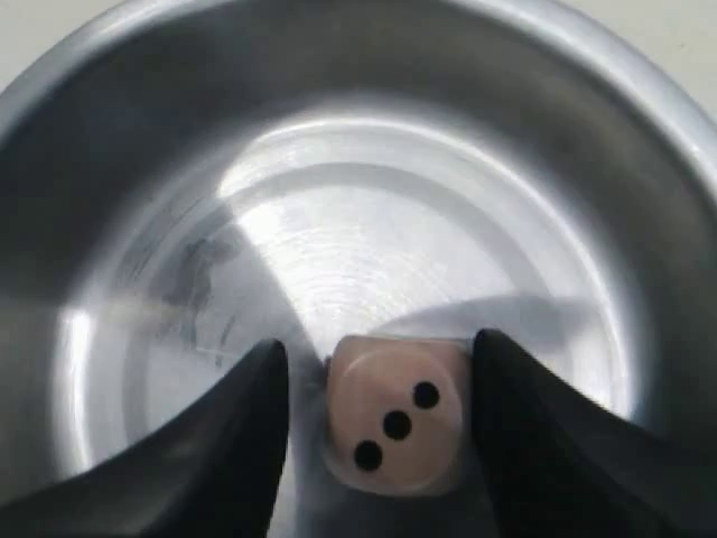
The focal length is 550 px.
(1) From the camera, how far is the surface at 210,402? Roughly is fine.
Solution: 3 in
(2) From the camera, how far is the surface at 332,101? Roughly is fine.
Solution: 6 in
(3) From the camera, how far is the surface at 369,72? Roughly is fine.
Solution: 5 in
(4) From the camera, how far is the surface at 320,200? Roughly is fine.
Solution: 6 in
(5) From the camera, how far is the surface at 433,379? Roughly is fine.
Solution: 4 in
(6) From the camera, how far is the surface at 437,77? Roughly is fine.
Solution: 5 in
